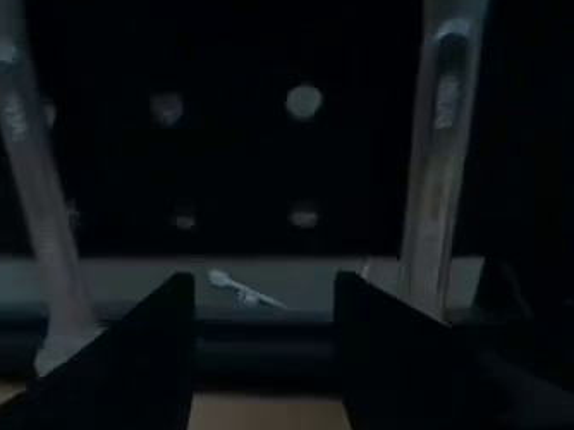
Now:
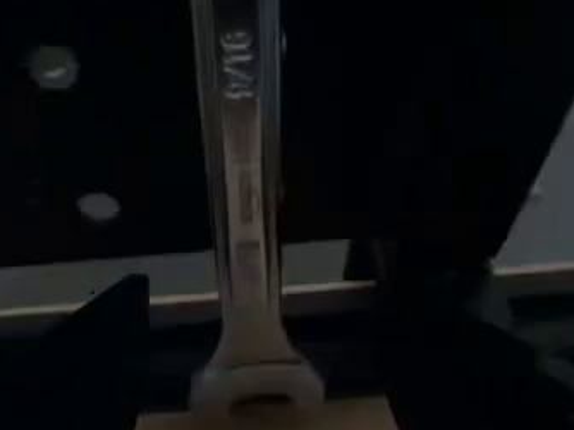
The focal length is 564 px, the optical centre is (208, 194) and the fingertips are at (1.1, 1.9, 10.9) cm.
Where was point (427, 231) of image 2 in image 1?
[560, 256]
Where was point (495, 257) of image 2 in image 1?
out of view
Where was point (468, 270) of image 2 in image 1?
out of view
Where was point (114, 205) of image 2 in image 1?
[317, 213]
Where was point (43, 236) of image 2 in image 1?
[256, 236]
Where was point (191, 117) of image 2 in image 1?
[402, 143]
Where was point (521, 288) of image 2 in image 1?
out of view
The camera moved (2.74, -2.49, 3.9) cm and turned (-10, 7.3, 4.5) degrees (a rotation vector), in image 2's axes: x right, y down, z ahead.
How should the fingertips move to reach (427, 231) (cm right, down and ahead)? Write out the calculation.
Match in image 1: (560, 256)
Lens distortion: small
Corrected for the turn = (560, 256) rotated by (10, -7.3, -4.5) degrees = (467, 133)
Parallax in y = 133 - 231 = -98 px
Pixels from centre = 133 - 194 = -61 px
Depth = (focal length · move down - pixels from centre · move ahead) / parallax = (564 · (-2.49) - (-61) · 3.9) / (-98) = (-1404.36 - (-237.9)) / (-98) = -1166.46 / (-98) = 11.9 cm
Right of the camera = (x - centre x) · depth / focal length = (427 - 208) · 11.9 / 564 = 4.6 cm
Down from the camera = (y - centre y) · depth / focal length = (231 - 194) · 11.9 / 564 = 0.8 cm
Offset = (right, down, depth) - fingertips = (4.6, 0.8, 11.9) - (1.1, 1.9, 10.9) = (3.5, -1.1, 1.0) cm
Between the fingers? maybe
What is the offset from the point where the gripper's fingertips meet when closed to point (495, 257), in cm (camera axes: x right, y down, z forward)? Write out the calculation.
Match in image 1: out of view, so can't triangulate
Depth by eye ≈ 13.0 cm
Right of the camera = (x - centre x) · depth / focal length = (495 - 208) · 13.0 / 564 = 6.6 cm
Down from the camera = (y - centre y) · depth / focal length = (257 - 194) · 13.0 / 564 = 1.5 cm
Offset = (right, down, depth) - fingertips = (6.6, 1.5, 13.0) - (1.1, 1.9, 10.9) = (5.5, -0.4, 2.1) cm
Between the fingers? no
